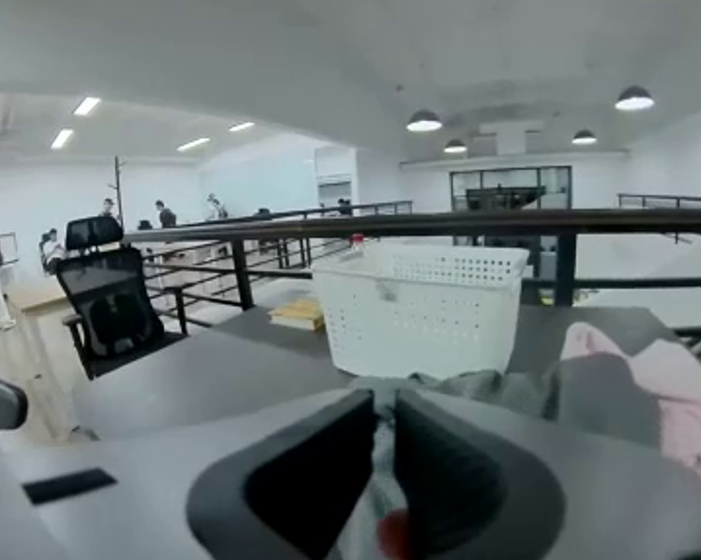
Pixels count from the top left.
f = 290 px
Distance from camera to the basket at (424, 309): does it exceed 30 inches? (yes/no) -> no
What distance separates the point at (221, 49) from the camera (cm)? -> It's about 232 centimetres away.
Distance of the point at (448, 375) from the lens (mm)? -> Somewhere near 422 millimetres.
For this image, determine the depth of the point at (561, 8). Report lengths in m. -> Somewhere near 2.13 metres.
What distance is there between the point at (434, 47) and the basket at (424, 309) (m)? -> I get 4.57 metres.
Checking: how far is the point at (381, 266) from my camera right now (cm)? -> Looks like 71 centimetres.
